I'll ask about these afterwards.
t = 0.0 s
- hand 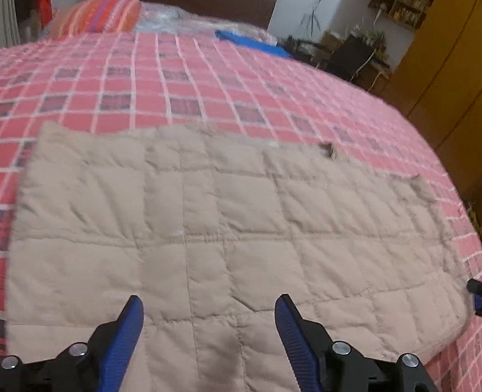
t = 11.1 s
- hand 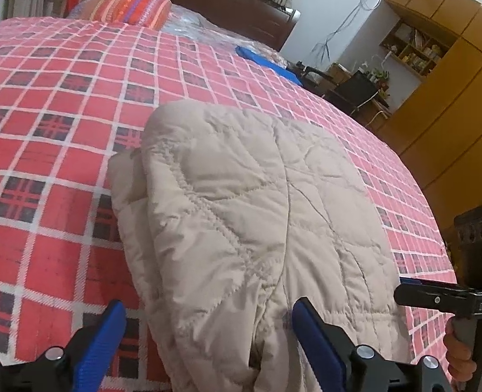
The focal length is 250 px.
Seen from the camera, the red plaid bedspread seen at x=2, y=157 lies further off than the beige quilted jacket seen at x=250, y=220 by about 23 mm.
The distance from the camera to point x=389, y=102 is 2602 mm.
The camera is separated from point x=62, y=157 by 198 mm.
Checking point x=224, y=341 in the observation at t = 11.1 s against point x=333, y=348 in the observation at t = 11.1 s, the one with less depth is point x=333, y=348 in the observation at t = 11.1 s.
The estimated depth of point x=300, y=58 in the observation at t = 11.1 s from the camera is 2659 mm.
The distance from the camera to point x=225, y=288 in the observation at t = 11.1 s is 111 mm.
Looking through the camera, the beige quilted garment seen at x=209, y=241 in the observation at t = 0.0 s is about 180 mm away.
